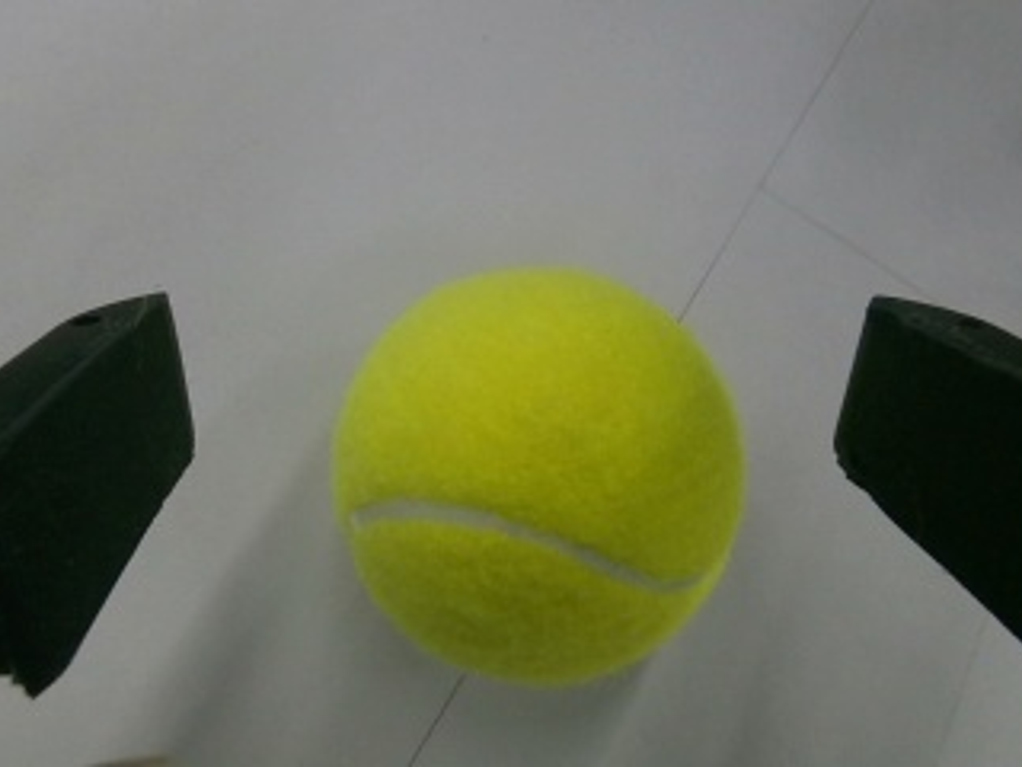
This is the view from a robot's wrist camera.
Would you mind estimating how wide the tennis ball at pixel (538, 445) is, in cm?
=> Maybe 6.0 centimetres.
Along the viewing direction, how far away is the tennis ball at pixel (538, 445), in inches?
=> It's roughly 3.4 inches from the lens.
